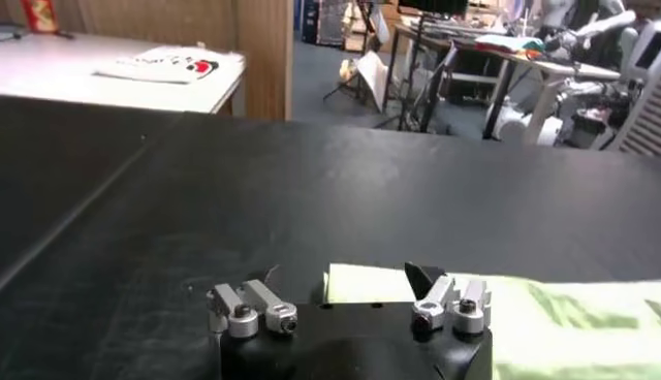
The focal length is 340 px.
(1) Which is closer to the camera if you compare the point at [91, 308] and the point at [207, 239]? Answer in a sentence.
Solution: Pretty sure it's the point at [91, 308].
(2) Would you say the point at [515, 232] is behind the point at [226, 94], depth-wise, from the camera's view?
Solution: No.
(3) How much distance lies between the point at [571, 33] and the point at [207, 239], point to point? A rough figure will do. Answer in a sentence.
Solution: I get 2819 mm.
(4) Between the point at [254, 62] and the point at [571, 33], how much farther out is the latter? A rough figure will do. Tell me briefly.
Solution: Around 1172 mm deeper.
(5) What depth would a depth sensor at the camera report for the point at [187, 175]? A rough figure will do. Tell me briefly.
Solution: 403 mm.
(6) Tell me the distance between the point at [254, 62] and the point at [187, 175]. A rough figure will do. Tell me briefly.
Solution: Close to 783 mm.
